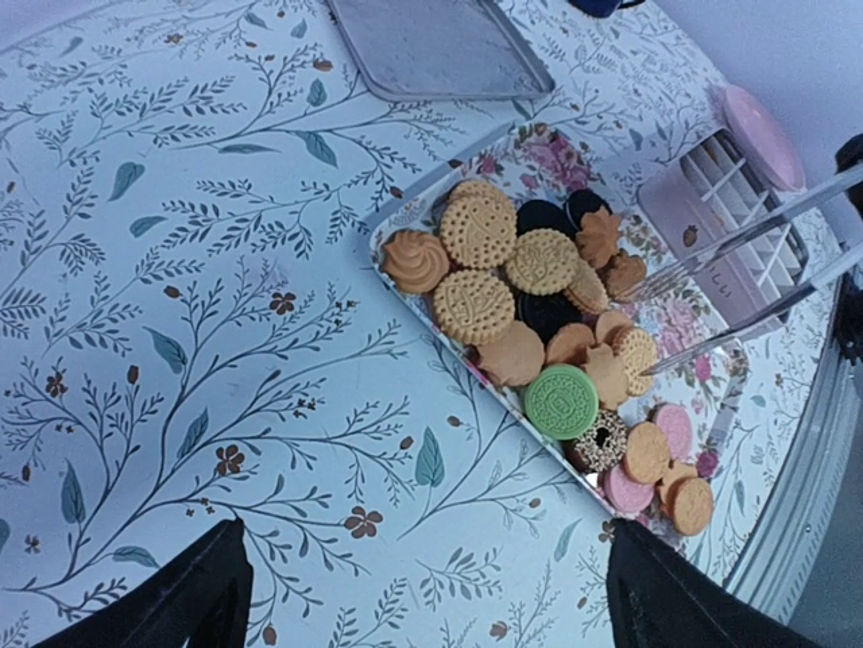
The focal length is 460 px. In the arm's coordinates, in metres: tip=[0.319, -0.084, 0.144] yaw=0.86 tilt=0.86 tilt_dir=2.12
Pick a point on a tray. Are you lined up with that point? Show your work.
Tray: pixel (441, 47)
Spot straight below the gripper: (339, 510)
Error right in the image ≈ 0.064 m
Error up in the image ≈ 0.372 m
Image right, in the arm's axes = (cos(yaw), sin(yaw)) = (cos(0.86), sin(0.86)) = (0.652, 0.758)
Image up, in the arm's axes = (-sin(yaw), cos(yaw)) = (-0.758, 0.652)
Move = error right × image right + error up × image up = 0.064 × (0.652, 0.758) + 0.372 × (-0.758, 0.652) = (-0.240, 0.291) m
Goal = tip + move = (0.319, -0.084) + (-0.240, 0.291) = (0.079, 0.207) m
Length of the move = √((-0.240)² + 0.291²) = 0.377 m
Lined up (within 0.02 m)? 0.377 ≥ 0.02, so no
